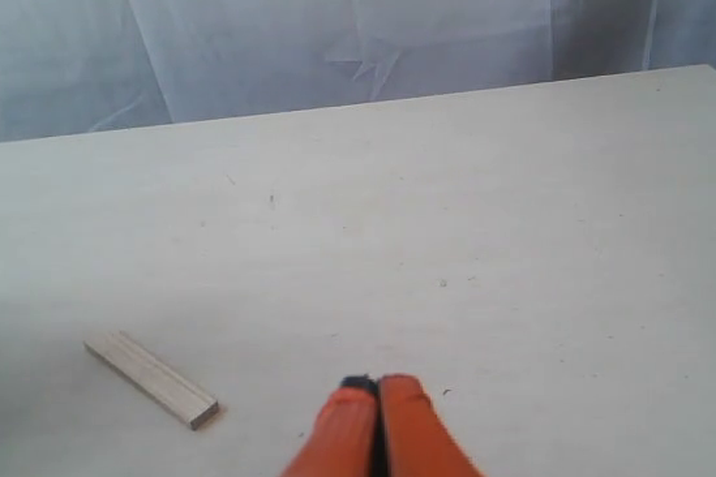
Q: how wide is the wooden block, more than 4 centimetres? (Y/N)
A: N
